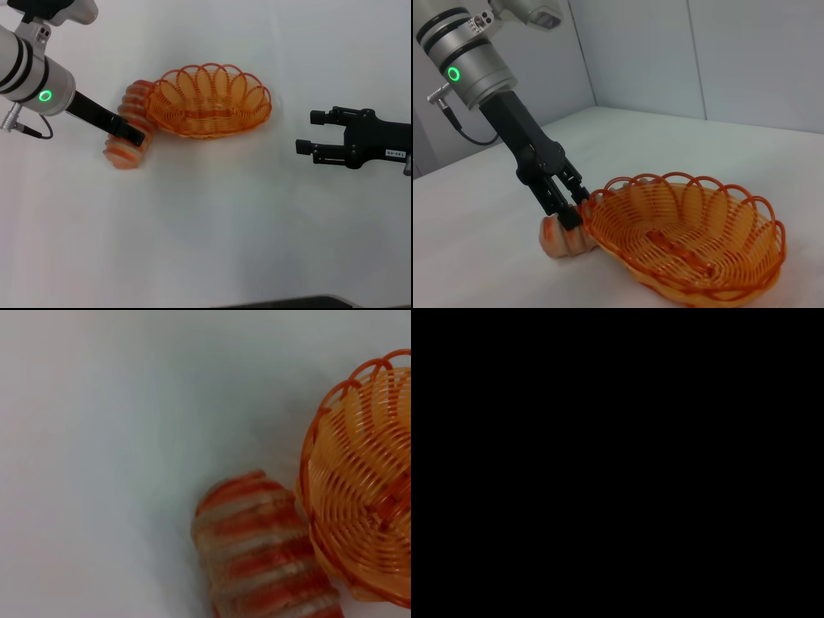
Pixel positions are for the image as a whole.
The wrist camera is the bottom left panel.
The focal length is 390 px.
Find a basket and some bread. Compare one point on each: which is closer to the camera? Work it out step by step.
Basket: pixel (359, 490), depth ≈ 21.8 cm
Bread: pixel (256, 547), depth ≈ 18.4 cm
Depths: 18.4 < 21.8
Answer: bread
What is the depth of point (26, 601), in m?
0.190
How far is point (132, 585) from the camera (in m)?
0.201
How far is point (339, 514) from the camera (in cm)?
21.1
